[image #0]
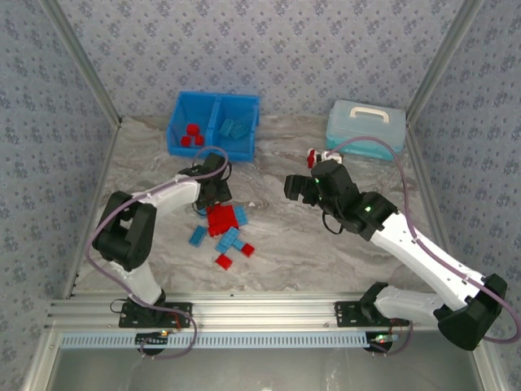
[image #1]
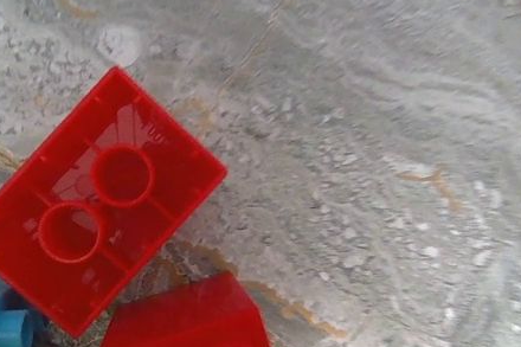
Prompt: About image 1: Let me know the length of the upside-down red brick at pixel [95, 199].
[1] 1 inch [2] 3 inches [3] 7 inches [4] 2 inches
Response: 4

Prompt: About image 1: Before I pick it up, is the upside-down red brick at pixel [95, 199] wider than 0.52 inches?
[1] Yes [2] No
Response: 1

